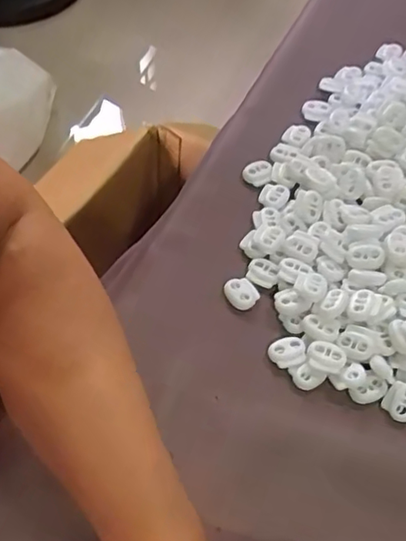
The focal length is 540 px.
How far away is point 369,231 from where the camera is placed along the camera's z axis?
1.183 feet

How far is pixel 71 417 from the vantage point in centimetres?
24.1

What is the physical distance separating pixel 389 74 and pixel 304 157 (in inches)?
4.78

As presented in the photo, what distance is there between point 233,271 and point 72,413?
157 mm

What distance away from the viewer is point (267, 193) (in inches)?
15.91

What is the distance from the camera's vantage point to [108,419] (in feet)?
0.79

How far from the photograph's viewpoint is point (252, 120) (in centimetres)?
45.6

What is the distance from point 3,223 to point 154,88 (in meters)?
2.47

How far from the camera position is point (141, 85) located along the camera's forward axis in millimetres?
2604

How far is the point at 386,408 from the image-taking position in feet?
0.99

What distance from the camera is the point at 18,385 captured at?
0.841 ft

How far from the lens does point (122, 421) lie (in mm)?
242

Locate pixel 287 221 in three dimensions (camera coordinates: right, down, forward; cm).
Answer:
(5.5, -2.8, 37.7)

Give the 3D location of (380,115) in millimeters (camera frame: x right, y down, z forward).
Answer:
(126, -105, 430)

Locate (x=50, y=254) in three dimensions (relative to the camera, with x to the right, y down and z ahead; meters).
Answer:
(-0.080, -0.006, 0.288)

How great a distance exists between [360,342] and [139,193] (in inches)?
21.84
